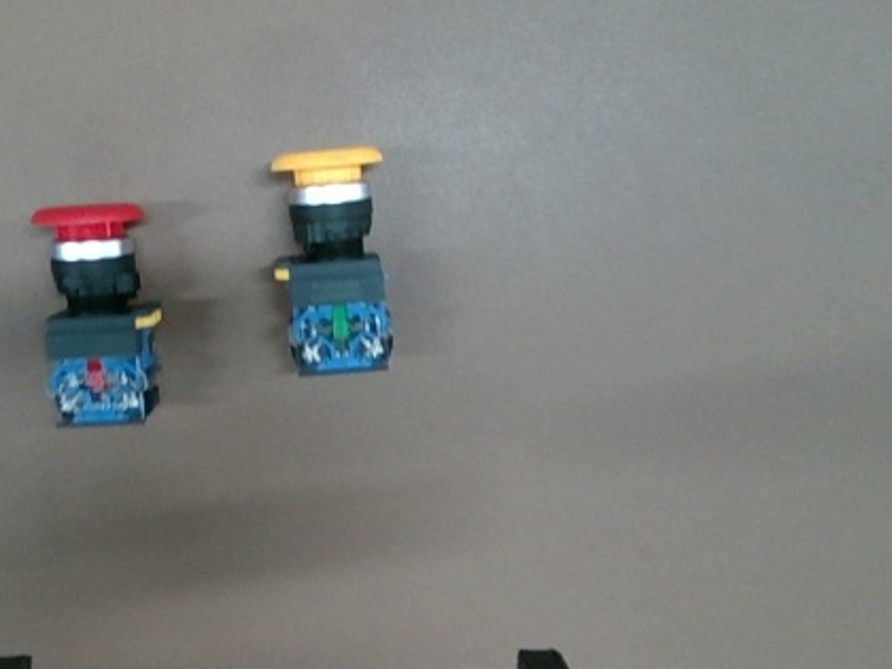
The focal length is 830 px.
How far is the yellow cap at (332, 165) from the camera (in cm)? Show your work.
Real size ~ 3.5 cm
Edges: (277, 171), (378, 161)
Apparent size = sqrt((378 - 277)**2 + (171 - 161)**2) = 101 px
Depth = focal length * real size / apparent size = 830 * 3.5 / 101 = 28.8 cm
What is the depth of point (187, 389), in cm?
32.1
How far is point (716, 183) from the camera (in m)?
0.307
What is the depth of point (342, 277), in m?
0.285
